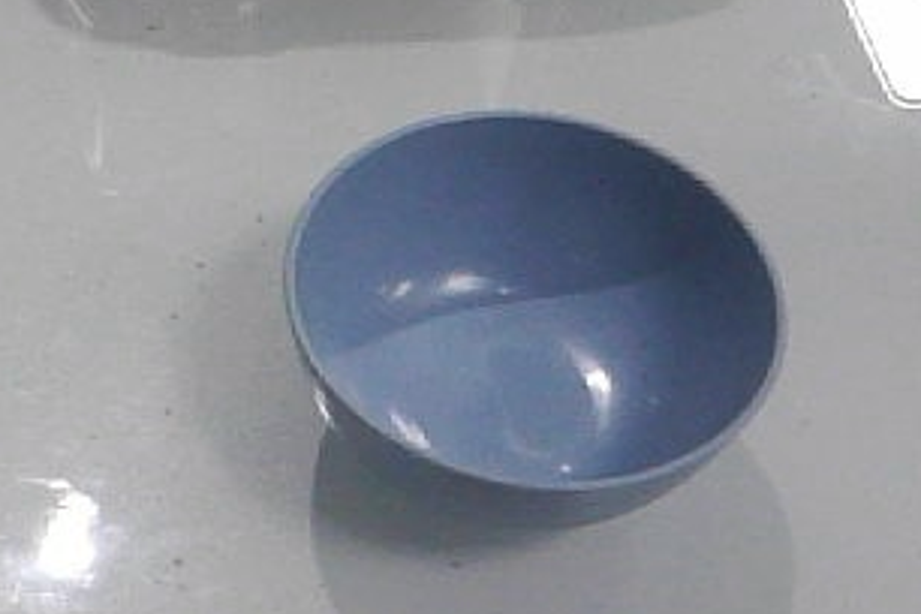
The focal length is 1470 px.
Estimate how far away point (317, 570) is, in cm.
40.9
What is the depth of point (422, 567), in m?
0.411
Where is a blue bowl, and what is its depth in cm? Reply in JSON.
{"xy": [540, 317], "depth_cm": 45.5}
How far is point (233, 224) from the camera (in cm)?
48.4
